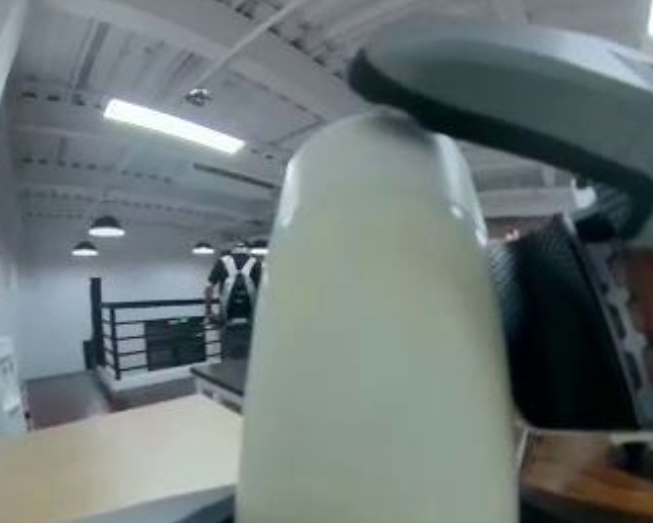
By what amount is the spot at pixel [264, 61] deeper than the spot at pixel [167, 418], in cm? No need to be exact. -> 129 centimeters
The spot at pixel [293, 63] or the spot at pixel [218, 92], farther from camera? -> the spot at pixel [218, 92]
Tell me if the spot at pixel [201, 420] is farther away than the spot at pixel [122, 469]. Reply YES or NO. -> YES
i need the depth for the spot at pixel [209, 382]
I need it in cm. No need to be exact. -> 104 centimeters
